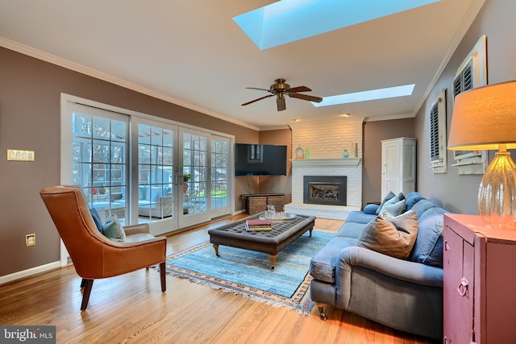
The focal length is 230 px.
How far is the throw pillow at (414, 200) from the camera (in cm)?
315.2
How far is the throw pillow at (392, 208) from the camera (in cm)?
305.9
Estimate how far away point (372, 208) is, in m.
4.059
